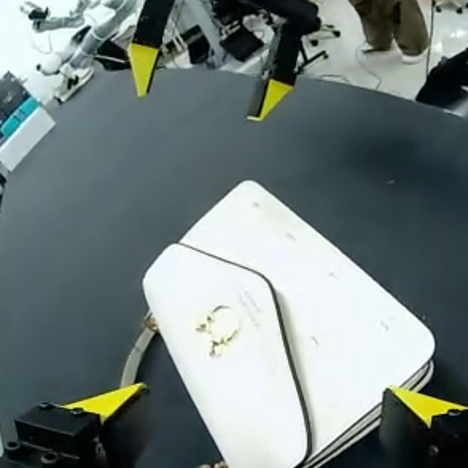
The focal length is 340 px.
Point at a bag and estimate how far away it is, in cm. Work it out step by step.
Position in the image: (288, 328)
Opposite edges: (193, 402), (355, 264)
Span in the image = sqrt((355 - 193)^2 + (402 - 264)^2) = 213 px
Actual span: about 13.3 cm
Distance from the camera = focal length * actual span / span in the image = 340 * 13.3 / 213 = 21.2 cm
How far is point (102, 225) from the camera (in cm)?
45.8
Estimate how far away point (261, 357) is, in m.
0.194
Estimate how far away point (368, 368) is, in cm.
16.4
